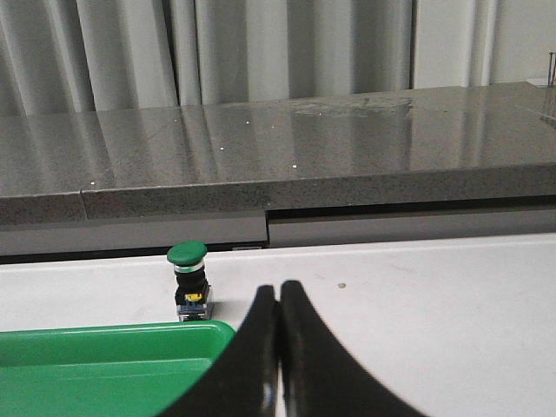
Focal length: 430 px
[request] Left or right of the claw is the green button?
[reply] left
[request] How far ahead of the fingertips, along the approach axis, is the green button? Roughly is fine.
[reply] 0.27 metres
